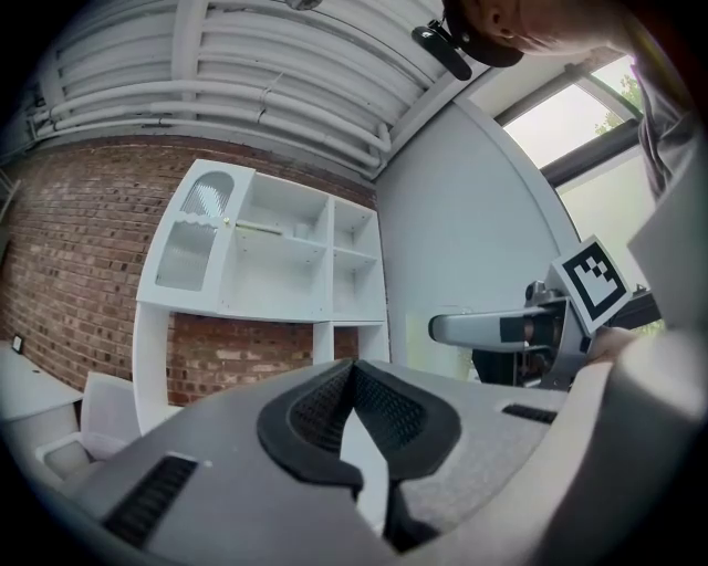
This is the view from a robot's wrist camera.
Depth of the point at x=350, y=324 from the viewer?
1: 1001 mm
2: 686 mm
2: 686 mm
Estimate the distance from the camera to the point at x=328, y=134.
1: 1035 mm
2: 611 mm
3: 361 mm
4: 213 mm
1: 1035 mm
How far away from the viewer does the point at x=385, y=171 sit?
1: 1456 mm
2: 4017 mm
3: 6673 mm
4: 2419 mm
1: 1456 mm
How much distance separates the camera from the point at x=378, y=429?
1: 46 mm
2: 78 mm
2: 78 mm
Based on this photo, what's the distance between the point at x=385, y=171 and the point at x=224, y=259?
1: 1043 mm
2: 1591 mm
2: 1591 mm
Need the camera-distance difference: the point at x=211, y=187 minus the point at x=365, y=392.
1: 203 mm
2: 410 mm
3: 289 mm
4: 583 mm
2: 410 mm
